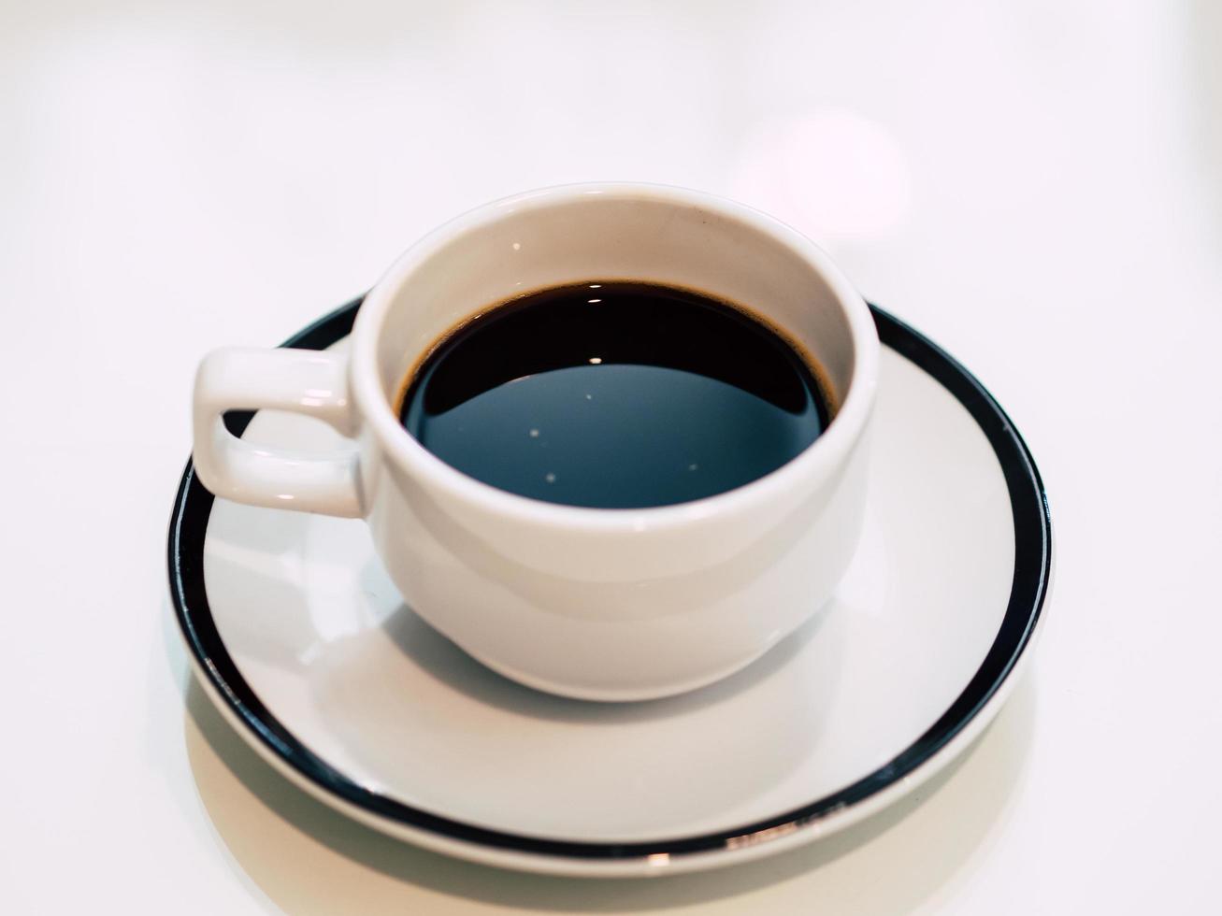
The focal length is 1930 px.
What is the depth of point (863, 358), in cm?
29.7
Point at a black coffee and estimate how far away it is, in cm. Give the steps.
Position in the image: (613, 396)
Endpoints: (405, 396), (823, 399)
Apparent size = sqrt((823 - 405)^2 + (399 - 396)^2) = 418 px
Actual size ≈ 7.1 cm
Depth = focal length * actual size / apparent size = 1930 * 7.1 / 418 = 32.8 cm
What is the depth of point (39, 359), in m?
0.405
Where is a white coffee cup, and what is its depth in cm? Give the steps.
Position in the image: (546, 550)
Endpoints: (194, 413), (864, 481)
Apparent size = sqrt((864 - 194)^2 + (481 - 413)^2) = 673 px
Actual size ≈ 10.2 cm
Depth = focal length * actual size / apparent size = 1930 * 10.2 / 673 = 29.3 cm
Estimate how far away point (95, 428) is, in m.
0.387
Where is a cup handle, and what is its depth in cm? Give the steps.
Position in the image: (277, 465)
Endpoints: (214, 350), (345, 517)
Apparent size = sqrt((345 - 214)^2 + (517 - 350)^2) = 212 px
Actual size ≈ 3.3 cm
Depth = focal length * actual size / apparent size = 1930 * 3.3 / 212 = 30.0 cm
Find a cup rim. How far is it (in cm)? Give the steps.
Position in the image: (592, 516)
Endpoints: (350, 373), (874, 373)
Apparent size = 874 - 350 = 524 px
Actual size ≈ 7.8 cm
Depth = focal length * actual size / apparent size = 1930 * 7.8 / 524 = 28.7 cm
